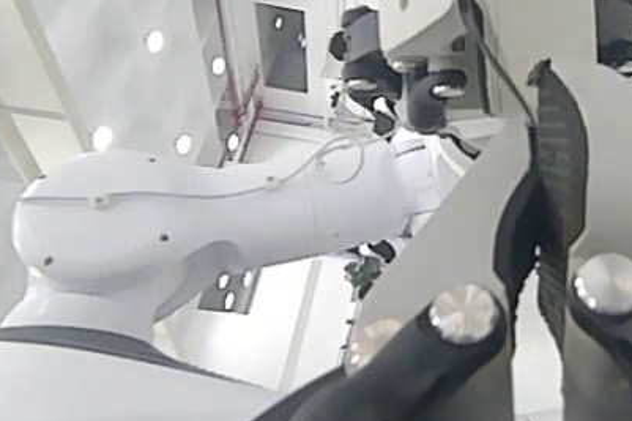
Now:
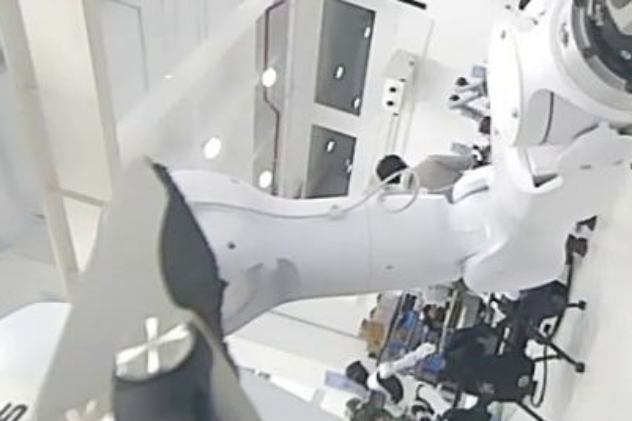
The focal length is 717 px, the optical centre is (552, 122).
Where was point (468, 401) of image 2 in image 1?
hidden
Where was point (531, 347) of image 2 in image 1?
hidden
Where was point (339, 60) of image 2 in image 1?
out of view
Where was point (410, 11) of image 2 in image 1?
out of view
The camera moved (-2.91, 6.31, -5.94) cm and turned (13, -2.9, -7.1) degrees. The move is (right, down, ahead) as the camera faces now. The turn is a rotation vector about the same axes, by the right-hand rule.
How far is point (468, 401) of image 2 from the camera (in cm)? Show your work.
Match in image 1: hidden, so can't triangulate
Depth ≈ 460.7 cm
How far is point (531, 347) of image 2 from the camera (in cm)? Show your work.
Match in image 1: hidden, so can't triangulate
Depth ≈ 440.2 cm
